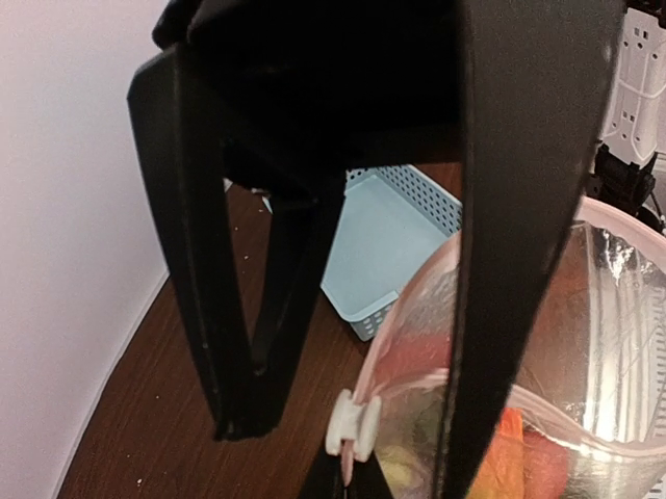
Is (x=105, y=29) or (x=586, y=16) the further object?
(x=105, y=29)

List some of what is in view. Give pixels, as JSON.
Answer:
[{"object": "white slider", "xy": [353, 424]}]

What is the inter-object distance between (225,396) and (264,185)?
5.0 cm

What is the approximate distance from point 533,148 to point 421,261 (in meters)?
0.470

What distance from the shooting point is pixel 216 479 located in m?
0.370

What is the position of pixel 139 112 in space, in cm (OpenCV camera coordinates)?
(-3.9, -2.9, 5.6)

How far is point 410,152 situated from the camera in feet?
0.295

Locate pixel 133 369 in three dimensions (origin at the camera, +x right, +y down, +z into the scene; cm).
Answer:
(-35.6, 18.8, 50.8)

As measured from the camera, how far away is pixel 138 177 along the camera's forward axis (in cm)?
56.5

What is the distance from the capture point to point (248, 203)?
0.686 metres

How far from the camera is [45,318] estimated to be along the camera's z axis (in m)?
0.420

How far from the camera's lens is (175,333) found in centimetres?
53.3

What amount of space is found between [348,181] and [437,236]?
200 mm

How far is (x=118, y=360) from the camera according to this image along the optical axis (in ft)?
1.739

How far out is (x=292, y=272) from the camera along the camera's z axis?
8.6 centimetres

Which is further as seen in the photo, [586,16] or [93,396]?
[93,396]

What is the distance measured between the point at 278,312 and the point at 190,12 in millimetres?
75

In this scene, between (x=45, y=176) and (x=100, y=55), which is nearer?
(x=45, y=176)
